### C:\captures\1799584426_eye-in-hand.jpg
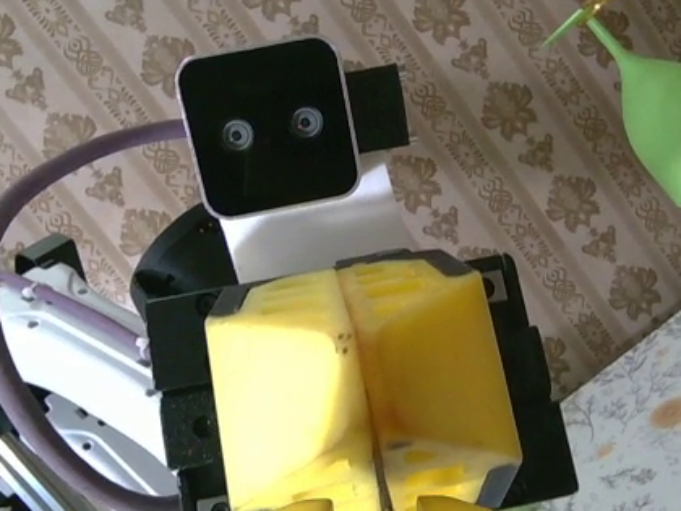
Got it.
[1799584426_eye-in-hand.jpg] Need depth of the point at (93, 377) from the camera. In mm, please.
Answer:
337
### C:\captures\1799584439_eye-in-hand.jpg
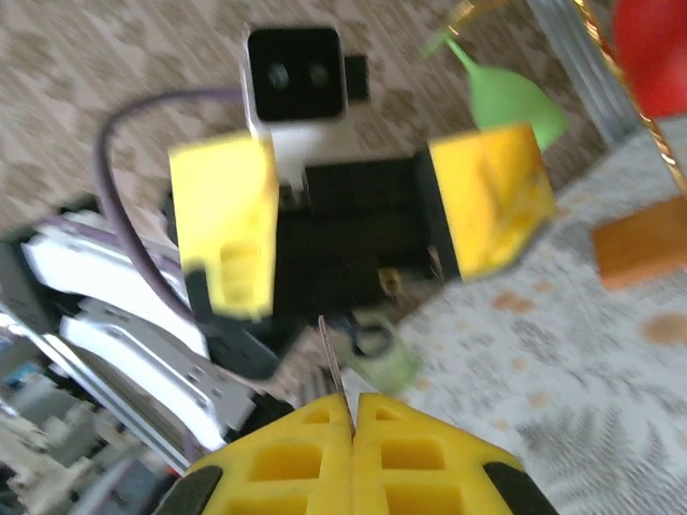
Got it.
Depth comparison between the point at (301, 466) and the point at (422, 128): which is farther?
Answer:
point at (422, 128)
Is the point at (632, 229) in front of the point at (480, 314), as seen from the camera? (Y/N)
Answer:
Y.
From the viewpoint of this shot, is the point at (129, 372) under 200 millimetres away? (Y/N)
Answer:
N.
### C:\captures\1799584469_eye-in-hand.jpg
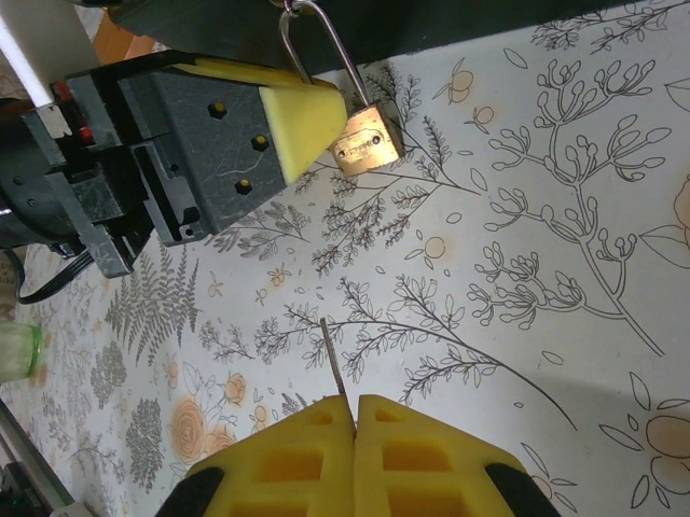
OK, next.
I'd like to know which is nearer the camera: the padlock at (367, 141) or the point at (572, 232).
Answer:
point at (572, 232)
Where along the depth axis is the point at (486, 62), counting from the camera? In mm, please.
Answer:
166
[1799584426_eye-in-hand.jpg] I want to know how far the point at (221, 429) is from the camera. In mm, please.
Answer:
106
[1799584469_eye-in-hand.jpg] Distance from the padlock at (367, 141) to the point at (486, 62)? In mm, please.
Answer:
57
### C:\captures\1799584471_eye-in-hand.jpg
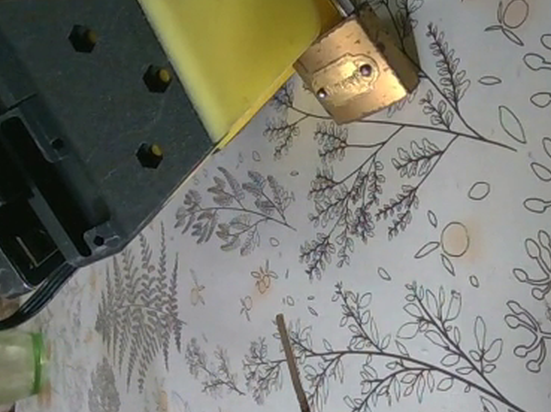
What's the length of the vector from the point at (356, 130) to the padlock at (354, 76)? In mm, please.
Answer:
24
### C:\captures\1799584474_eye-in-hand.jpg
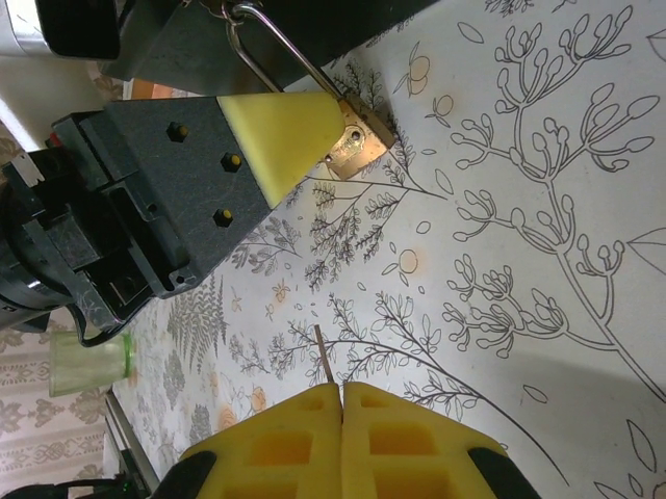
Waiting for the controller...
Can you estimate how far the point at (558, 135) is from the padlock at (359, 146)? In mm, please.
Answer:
71
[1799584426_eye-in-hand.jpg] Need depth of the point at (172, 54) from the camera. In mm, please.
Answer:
741
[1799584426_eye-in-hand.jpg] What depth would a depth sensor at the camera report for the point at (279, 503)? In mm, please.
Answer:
100
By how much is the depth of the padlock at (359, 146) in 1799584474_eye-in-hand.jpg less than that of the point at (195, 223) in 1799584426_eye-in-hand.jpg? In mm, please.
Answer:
92
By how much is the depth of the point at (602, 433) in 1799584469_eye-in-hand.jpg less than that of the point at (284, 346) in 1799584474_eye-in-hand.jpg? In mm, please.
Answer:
94
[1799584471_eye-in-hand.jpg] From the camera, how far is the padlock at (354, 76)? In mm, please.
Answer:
160
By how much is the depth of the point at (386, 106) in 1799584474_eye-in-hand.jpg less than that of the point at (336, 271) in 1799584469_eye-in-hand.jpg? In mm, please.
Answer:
43
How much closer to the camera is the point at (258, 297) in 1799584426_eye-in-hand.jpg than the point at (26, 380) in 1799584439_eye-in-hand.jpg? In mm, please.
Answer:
825
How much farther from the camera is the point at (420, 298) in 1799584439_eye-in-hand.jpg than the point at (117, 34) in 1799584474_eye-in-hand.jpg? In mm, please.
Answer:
595
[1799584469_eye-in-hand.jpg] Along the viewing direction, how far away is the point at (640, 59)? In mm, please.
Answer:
131
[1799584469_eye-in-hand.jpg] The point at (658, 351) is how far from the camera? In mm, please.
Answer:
118
